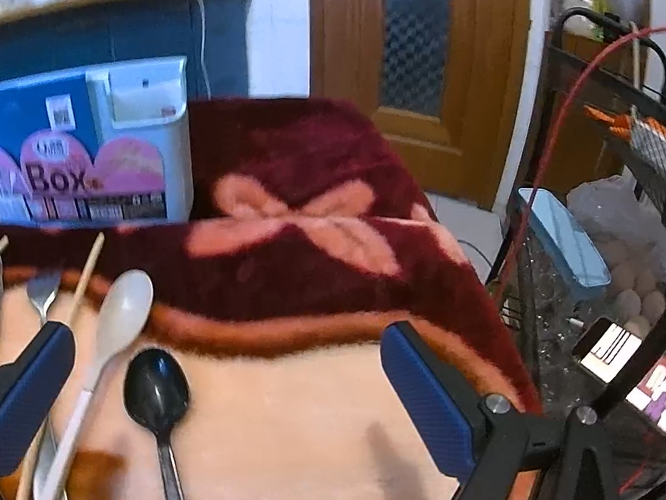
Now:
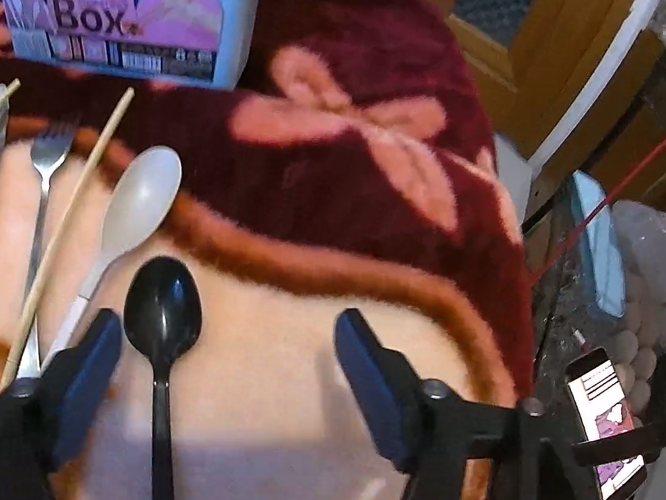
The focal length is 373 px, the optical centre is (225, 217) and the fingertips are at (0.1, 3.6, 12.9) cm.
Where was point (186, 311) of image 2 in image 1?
[174, 383]
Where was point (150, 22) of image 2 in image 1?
[107, 175]
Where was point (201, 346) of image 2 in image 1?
[194, 413]
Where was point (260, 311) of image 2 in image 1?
[240, 377]
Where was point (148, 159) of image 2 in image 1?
[124, 281]
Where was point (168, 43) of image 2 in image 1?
[124, 191]
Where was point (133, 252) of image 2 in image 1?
[124, 352]
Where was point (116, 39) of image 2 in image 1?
[82, 195]
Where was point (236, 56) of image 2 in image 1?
[182, 192]
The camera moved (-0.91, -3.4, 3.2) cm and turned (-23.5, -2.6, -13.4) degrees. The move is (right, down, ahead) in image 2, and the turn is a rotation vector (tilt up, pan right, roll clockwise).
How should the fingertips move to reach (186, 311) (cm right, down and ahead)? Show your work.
In image 1: (174, 383)
Lens distortion: too large to triangulate
Depth by eye ≈ 13.6 cm
Right of the camera = (x - centre x) · depth / focal length = (186 - 225) · 13.6 / 373 = -1.4 cm
Down from the camera = (y - centre y) · depth / focal length = (311 - 217) · 13.6 / 373 = 3.4 cm
Offset = (right, down, depth) - fingertips = (-1.4, 3.4, 13.6) - (0.1, 3.6, 12.9) = (-1.5, -0.2, 0.7) cm
Between the fingers? maybe
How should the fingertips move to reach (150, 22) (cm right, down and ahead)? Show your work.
In image 1: (107, 175)
Lens distortion: too large to triangulate
Depth by eye ≈ 19.5 cm
Right of the camera ≈ -4.5 cm
Down from the camera ≈ -11.6 cm
Offset = (right, down, depth) - fingertips = (-4.5, -11.6, 19.5) - (0.1, 3.6, 12.9) = (-4.6, -15.2, 6.6) cm
Between the fingers? no
